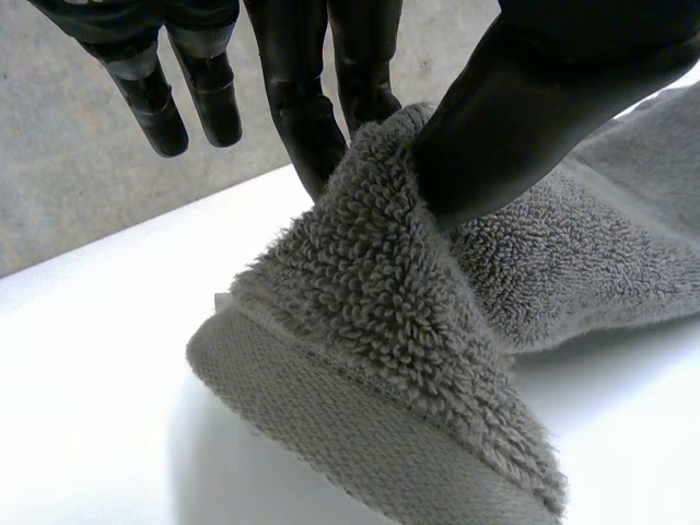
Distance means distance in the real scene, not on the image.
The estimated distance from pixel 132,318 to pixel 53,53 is 36.0 centimeters.
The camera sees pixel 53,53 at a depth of 51.1 centimeters.
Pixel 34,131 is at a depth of 53.1 centimeters.
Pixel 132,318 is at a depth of 39.9 centimeters.
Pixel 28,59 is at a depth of 50.4 centimeters.
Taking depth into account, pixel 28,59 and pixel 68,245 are 23.5 centimeters apart.
